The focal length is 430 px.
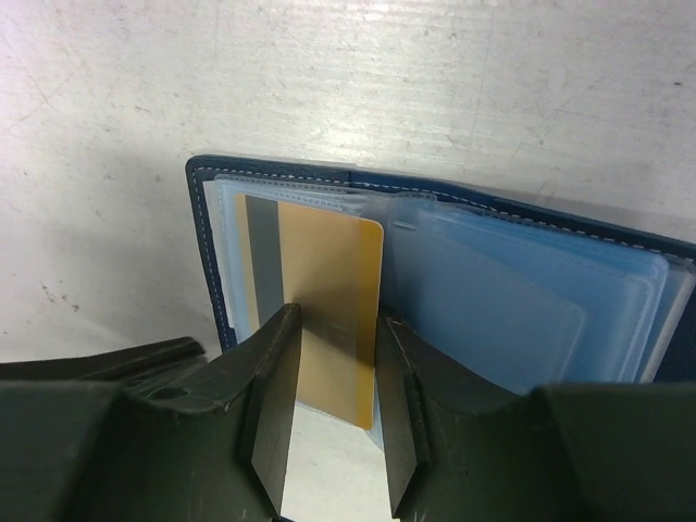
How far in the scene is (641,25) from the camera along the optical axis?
93mm

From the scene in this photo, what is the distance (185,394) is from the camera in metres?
0.070

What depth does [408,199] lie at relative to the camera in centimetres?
12.3

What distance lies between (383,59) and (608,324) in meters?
0.091

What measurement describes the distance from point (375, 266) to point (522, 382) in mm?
56

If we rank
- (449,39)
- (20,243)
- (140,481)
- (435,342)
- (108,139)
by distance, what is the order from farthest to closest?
(20,243)
(108,139)
(435,342)
(449,39)
(140,481)

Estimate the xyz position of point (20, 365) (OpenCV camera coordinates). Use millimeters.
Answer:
(-102, 33, 133)

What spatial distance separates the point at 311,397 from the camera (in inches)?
6.60

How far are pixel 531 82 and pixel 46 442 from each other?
0.376ft

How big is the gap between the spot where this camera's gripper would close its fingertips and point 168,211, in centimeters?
7.6

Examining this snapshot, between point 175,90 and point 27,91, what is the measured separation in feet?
0.218

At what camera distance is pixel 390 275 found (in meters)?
0.131

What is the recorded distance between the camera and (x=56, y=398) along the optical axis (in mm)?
33

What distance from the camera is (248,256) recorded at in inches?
5.93

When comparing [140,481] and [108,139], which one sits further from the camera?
[108,139]

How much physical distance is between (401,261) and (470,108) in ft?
0.151

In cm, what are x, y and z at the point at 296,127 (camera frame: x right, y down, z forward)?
(-1.5, -4.0, 13.0)

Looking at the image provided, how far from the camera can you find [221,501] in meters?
0.061

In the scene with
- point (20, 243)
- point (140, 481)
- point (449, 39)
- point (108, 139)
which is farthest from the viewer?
point (20, 243)

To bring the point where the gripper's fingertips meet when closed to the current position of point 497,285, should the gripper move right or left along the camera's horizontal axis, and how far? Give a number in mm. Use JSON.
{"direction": "right", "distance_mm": 45}

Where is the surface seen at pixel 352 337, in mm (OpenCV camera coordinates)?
(2, 26, 143)

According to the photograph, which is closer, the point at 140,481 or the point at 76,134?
the point at 140,481

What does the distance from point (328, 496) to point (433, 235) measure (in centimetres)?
16.5

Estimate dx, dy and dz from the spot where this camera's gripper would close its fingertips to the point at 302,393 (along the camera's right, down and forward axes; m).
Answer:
(-0.014, 0.034, 0.019)

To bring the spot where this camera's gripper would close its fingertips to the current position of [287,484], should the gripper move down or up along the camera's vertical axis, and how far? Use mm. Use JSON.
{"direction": "down", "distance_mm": 101}

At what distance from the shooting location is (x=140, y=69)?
137 millimetres

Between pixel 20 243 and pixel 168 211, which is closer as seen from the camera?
pixel 168 211
